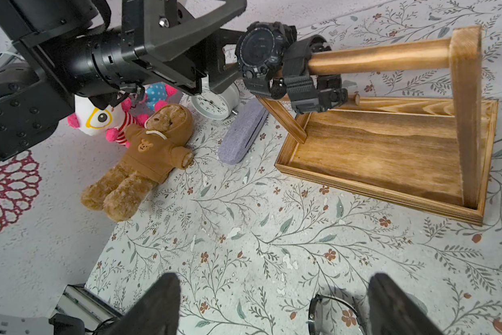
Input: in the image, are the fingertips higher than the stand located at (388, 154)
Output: No.
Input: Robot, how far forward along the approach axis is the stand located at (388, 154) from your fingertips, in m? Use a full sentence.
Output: The gripper's remaining advance to be level with the stand located at (388, 154) is 0.30 metres.
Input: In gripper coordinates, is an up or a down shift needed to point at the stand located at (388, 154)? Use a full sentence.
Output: In the gripper's frame, pointing straight at the stand located at (388, 154) requires the gripper to move down.
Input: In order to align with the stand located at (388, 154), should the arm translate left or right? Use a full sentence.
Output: Relative to the end effector, the stand located at (388, 154) falls on the right.
